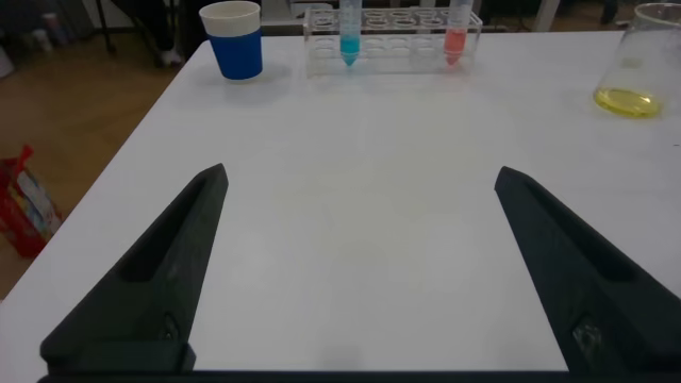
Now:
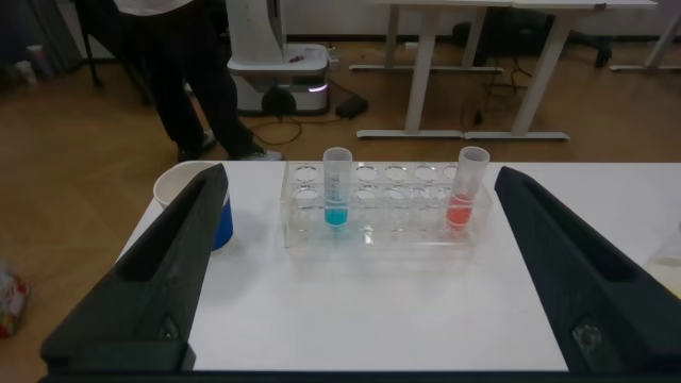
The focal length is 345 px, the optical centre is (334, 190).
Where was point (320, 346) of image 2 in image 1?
[341, 123]
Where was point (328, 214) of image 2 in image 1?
[343, 44]
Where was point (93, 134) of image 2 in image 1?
[110, 92]
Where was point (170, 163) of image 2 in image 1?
hidden
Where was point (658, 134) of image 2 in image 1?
hidden
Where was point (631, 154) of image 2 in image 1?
hidden
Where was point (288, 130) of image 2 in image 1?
hidden
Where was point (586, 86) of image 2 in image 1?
hidden
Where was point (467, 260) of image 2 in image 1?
[463, 82]
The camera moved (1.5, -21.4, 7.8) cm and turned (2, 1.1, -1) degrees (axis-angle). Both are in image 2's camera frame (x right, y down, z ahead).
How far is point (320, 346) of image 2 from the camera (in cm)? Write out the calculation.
Match in image 1: (341, 123)
Lens distortion: small
With the camera's turn undone = (341, 123) rotated by (-2, -1.1, 1) degrees = (335, 136)
Disparity in y = 136 - 346 = -210 px
Pixels from centre = 136 - 190 = -54 px
Depth = (focal length * move down - pixels from centre * move ahead) / disparity = (345 * (-21.4) - (-54) * 7.8) / (-210) = (-7383 - (-421.2)) / (-210) = -6961.8 / (-210) = 33.2 cm
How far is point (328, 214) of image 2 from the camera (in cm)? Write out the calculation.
Match in image 1: (343, 44)
Lens distortion: small
With the camera's turn undone = (343, 44) rotated by (-2, -1.1, 1) degrees = (339, 58)
Disparity in y = 58 - 214 = -156 px
Pixels from centre = 58 - 190 = -132 px
Depth = (focal length * move down - pixels from centre * move ahead) / disparity = (345 * (-21.4) - (-132) * 7.8) / (-156) = (-7383 - (-1029.6)) / (-156) = -6353.4 / (-156) = 40.7 cm
